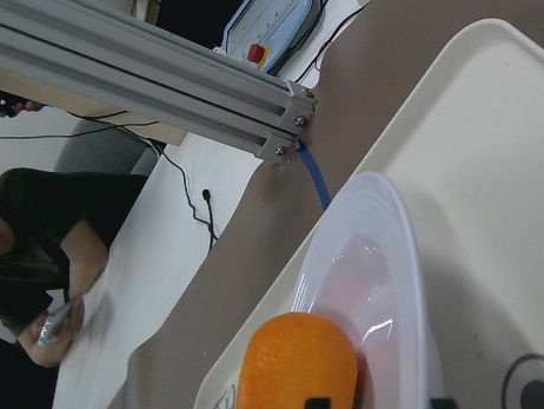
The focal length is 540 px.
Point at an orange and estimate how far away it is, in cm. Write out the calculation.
Pixel: (300, 357)
Edge pixels: (243, 364), (357, 364)
Span in pixels = 357 - 243 = 114 px
Actual span ≈ 4.8 cm
Depth = focal length · actual span / span in pixels = 540 · 4.8 / 114 = 22.7 cm
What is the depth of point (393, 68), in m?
0.373
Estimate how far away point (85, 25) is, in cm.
36.3
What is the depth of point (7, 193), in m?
1.302
